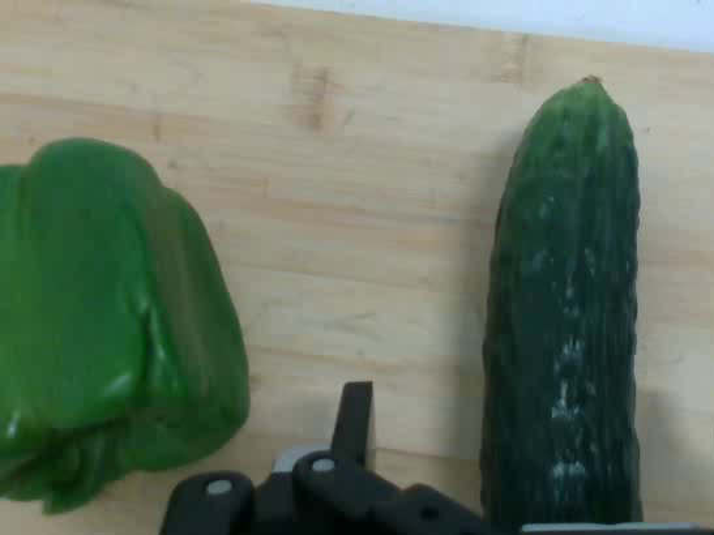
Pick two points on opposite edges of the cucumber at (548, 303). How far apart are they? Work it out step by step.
Real size ≈ 3.8 cm
Edge pixels: (488, 303), (636, 303)
Size in pixels = 636 − 488 = 148 px
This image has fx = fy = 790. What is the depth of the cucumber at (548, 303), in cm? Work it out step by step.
Depth = focal length × real size ÷ size in pixels = 790 × 3.8 ÷ 148 = 20.3 cm
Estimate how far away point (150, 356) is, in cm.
17.3
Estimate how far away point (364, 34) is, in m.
0.263
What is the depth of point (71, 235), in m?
0.180
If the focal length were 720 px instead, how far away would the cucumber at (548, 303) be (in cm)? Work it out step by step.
Depth = focal length × real size ÷ size in pixels = 720 × 3.8 ÷ 148 = 18.5 cm
